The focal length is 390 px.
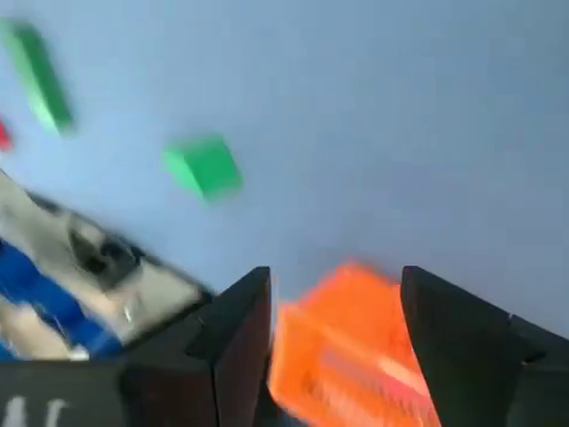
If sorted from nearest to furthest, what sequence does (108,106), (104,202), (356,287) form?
1. (356,287)
2. (108,106)
3. (104,202)

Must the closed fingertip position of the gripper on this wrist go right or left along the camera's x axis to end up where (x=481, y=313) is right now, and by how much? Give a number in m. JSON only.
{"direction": "right", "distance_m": 0.023}

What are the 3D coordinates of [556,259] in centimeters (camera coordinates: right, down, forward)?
(11.7, 2.0, 15.9)

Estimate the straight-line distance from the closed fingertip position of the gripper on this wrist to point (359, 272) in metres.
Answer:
0.126

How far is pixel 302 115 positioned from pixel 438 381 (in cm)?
14.0

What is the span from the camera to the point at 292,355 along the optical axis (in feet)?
0.768

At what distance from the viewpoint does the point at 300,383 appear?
0.265m

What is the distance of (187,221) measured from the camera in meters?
0.311

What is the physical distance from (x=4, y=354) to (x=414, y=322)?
342.8 centimetres

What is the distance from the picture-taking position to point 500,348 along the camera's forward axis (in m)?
0.060

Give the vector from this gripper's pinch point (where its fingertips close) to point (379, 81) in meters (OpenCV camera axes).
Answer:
(0.025, -0.074, 0.050)

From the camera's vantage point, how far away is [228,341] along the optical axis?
0.064 meters

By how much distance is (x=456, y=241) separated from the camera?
0.182m

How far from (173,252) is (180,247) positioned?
1.8 centimetres

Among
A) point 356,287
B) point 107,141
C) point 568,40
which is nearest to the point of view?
point 568,40

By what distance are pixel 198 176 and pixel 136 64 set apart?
8.0 cm

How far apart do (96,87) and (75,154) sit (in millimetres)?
106

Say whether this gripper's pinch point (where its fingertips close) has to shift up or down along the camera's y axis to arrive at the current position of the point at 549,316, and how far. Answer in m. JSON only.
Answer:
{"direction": "down", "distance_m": 0.029}

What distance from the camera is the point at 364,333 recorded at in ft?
0.627

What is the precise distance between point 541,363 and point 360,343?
0.137 meters

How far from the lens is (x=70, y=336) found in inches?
115.82

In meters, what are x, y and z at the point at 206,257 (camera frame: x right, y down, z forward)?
(-0.066, 0.038, 0.329)

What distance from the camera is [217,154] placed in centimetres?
23.3

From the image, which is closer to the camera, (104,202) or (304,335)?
(304,335)

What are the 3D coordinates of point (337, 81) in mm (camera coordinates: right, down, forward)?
(23, -58, 169)

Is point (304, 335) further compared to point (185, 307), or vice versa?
point (185, 307)
